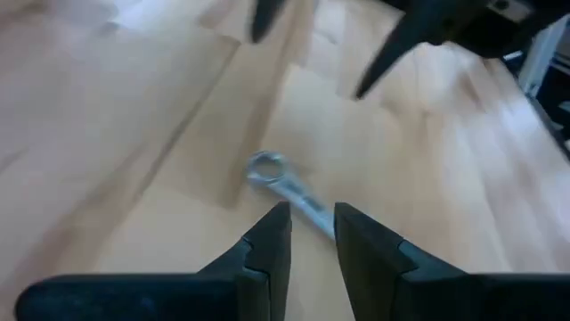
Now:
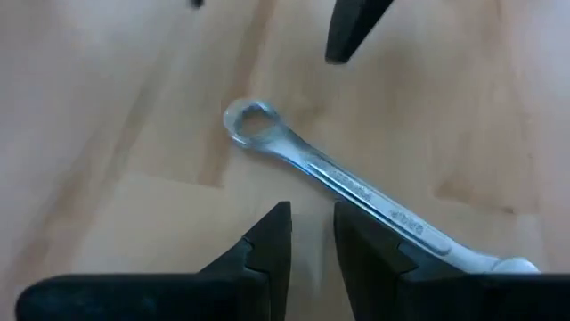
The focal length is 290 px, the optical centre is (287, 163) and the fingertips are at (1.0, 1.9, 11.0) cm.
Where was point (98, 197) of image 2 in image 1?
[129, 202]
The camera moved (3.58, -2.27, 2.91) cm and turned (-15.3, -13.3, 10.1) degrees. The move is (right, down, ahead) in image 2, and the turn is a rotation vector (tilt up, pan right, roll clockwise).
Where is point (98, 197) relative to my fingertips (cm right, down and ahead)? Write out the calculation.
Same point in image 1: (129, 202)
Lens distortion: small
With the camera's turn undone = (129, 202) rotated by (15.3, 13.3, -10.1) degrees = (210, 143)
Parallax in x = 210 − 98 = 112 px
Pixels from centre = 210 − 287 = -77 px
Depth = (focal length × move right − pixels from centre × move ahead) / parallax = (290 × 3.58 − (-77) × 2.91) / 112 = (1038.2 − (-224.07)) / 112 = 1262.27 / 112 = 11.3 cm
Right of the camera = (x − centre x) × depth / focal length = (98 − 287) × 11.3 / 290 = -7.4 cm
Down from the camera = (y − centre y) × depth / focal length = (197 − 163) × 11.3 / 290 = 1.3 cm
From the fingertips = (right, down, depth) − fingertips = (-7.4, 1.3, 11.3) − (1.0, 1.9, 11.0) = (-8.4, -0.6, 0.3) cm
Would the fingertips close on that exact spot? no
